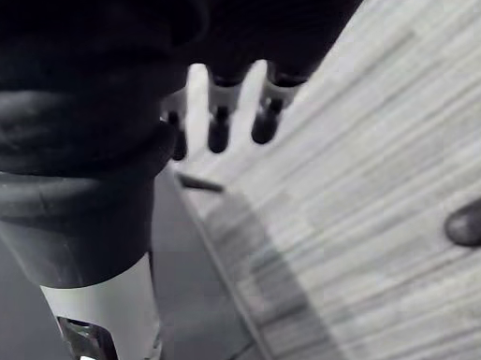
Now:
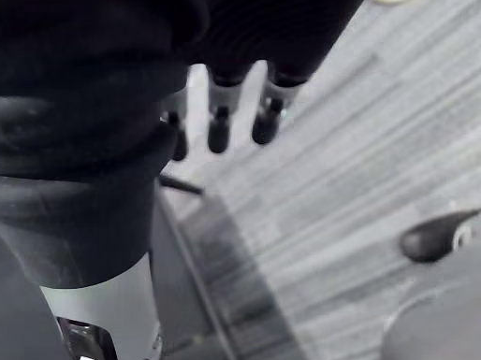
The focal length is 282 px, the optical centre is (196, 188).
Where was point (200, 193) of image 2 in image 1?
[221, 191]
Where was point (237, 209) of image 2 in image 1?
[262, 206]
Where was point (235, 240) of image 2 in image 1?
[262, 238]
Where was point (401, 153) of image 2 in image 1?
[446, 138]
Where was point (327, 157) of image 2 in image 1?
[360, 146]
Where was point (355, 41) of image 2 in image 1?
[386, 16]
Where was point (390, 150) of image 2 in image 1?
[433, 134]
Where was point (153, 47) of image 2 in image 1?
on the gripper
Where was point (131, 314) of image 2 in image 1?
on the gripper
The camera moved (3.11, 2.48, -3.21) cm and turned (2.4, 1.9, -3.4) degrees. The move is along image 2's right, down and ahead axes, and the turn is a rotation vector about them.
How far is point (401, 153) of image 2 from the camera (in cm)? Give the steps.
Same point in image 1: (446, 138)
Lens distortion: small
With the camera's turn undone = (446, 138) rotated by (-2.4, -1.9, 3.4) degrees = (431, 165)
Disparity in x = 431 - 401 = 30 px
Pixels from centre = 431 - 196 = 235 px
Depth = (focal length · move right - pixels from centre · move ahead) / disparity = (282 · 3.11 - 235 · (-3.21)) / 30 = (877.02 - (-754.35)) / 30 = 1631.37 / 30 = 54.4 cm
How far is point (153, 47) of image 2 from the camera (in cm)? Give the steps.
Same point in image 1: it moves with the camera, so can't triangulate
Depth by eye ≈ 5.0 cm
